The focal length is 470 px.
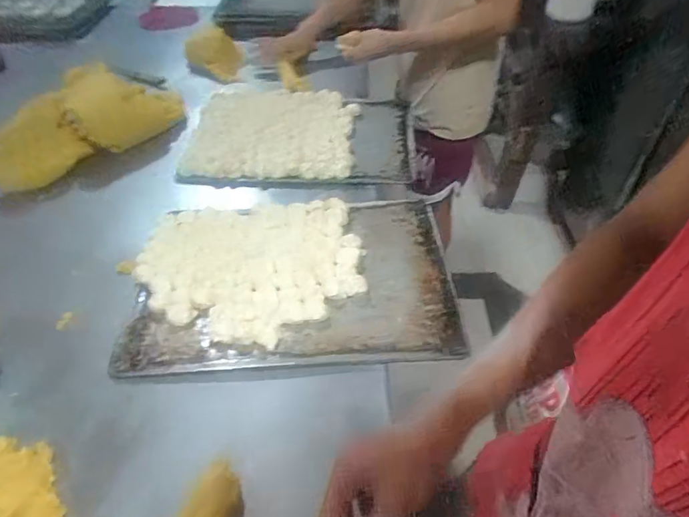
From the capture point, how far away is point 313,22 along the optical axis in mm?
1291

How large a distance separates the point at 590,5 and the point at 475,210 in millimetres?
835

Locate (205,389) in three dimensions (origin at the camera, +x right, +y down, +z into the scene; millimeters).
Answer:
(-168, 160, 574)

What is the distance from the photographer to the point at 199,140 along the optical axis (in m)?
0.969

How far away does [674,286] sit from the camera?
0.225 m

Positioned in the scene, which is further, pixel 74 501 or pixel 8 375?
pixel 8 375

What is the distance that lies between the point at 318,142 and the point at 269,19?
736mm

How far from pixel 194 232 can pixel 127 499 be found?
1.271 ft

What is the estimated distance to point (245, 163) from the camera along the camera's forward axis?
2.983 ft

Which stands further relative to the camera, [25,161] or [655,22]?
[655,22]

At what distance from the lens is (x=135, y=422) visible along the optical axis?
55.2 centimetres

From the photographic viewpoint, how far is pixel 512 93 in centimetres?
181.8

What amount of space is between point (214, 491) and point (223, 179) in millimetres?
570

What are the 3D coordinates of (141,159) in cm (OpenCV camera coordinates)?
(-41.7, -20.3, 97.7)

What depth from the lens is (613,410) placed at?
267mm

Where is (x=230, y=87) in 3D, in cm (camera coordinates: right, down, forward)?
(-28.2, -42.3, 117.5)

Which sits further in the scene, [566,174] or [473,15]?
[566,174]

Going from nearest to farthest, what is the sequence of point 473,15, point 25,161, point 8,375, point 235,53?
1. point 8,375
2. point 25,161
3. point 473,15
4. point 235,53

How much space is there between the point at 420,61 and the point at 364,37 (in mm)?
176

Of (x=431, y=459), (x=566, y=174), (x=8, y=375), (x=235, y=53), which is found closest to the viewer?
(x=431, y=459)

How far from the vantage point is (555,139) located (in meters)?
1.989

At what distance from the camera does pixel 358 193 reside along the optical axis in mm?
869

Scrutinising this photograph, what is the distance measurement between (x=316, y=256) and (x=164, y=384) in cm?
27.6
